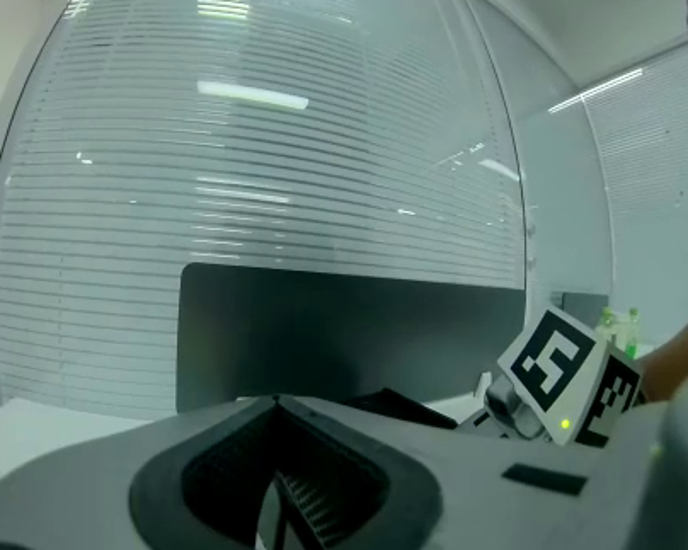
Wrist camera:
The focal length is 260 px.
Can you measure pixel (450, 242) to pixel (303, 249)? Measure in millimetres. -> About 338 millimetres.
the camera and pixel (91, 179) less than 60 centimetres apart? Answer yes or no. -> Yes.
